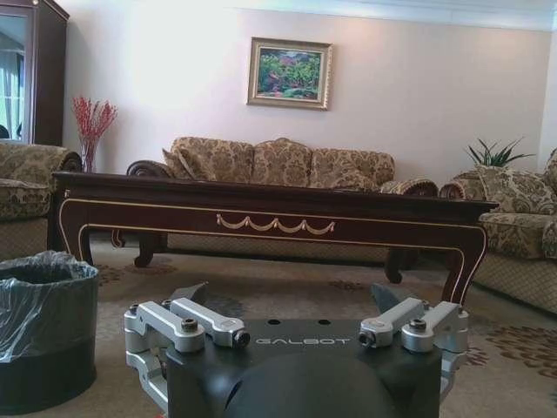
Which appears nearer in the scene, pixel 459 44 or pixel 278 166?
pixel 278 166

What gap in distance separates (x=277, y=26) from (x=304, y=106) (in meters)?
0.82

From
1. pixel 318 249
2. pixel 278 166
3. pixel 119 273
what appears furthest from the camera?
pixel 278 166

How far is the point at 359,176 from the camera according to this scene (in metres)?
2.91

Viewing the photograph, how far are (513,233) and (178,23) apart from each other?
329.7 cm

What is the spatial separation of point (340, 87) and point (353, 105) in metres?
0.22

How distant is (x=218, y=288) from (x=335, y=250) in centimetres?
104.1

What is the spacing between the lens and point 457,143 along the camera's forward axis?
337.1 cm

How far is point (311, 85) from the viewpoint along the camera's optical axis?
3.34m

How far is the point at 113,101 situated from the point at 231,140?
3.987ft

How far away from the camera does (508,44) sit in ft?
11.04

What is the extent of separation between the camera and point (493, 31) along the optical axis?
3358 millimetres

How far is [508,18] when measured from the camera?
335.3 centimetres

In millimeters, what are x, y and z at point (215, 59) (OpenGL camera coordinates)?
(-577, 1482, -3317)

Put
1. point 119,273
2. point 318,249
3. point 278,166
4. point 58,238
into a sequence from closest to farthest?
point 119,273 < point 58,238 < point 318,249 < point 278,166

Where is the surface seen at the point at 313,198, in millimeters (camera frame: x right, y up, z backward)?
(149, 47, -1299)

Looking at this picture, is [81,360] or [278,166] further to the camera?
[278,166]

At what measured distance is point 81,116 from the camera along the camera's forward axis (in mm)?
3079

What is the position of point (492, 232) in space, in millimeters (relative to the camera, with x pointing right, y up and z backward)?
(1153, -114, -1794)

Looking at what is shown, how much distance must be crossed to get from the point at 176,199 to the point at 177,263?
100.3cm

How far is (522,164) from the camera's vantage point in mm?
3359

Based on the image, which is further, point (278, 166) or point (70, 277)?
point (278, 166)

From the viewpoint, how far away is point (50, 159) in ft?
6.23
